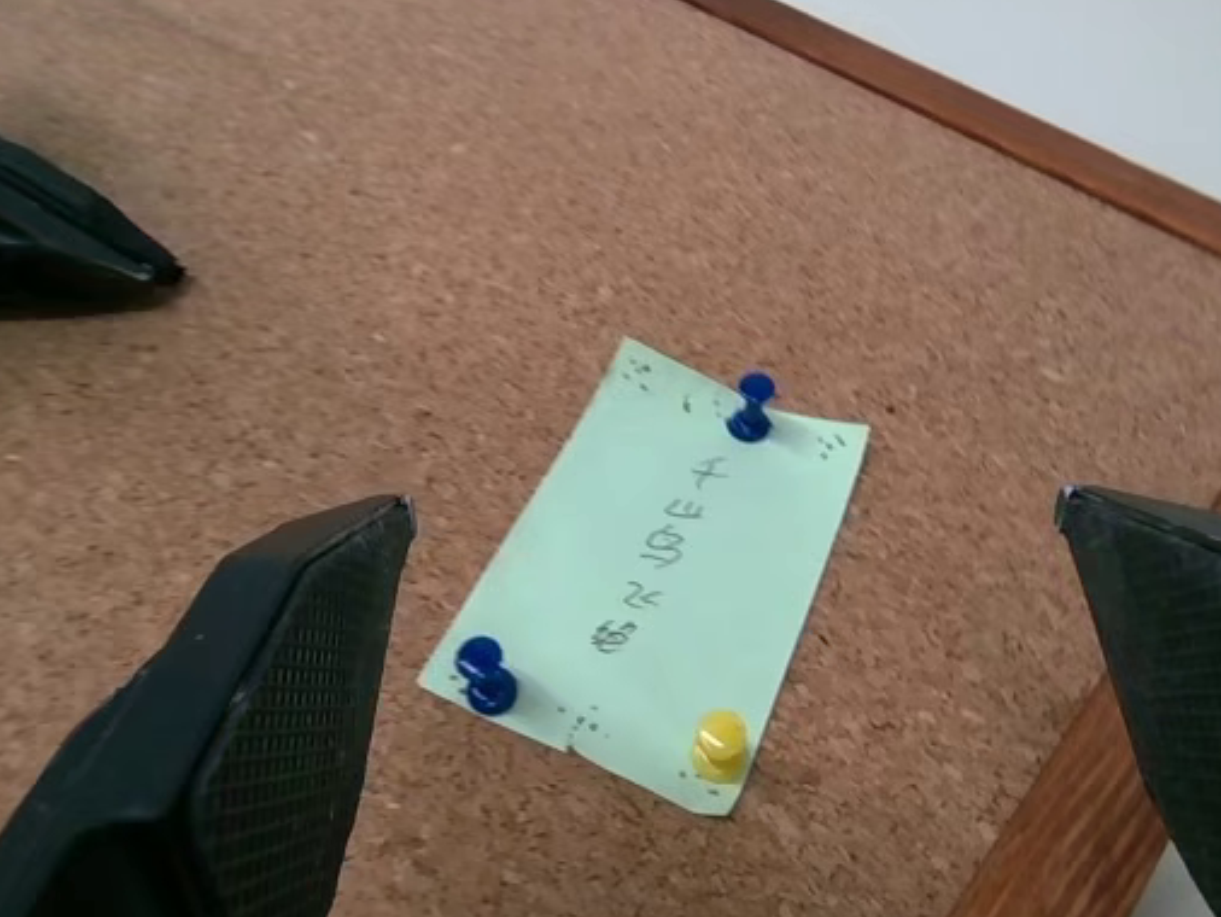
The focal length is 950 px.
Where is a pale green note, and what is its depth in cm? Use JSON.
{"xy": [655, 580], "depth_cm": 15.7}
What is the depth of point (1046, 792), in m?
0.14
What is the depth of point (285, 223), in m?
0.21
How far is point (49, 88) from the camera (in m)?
0.24
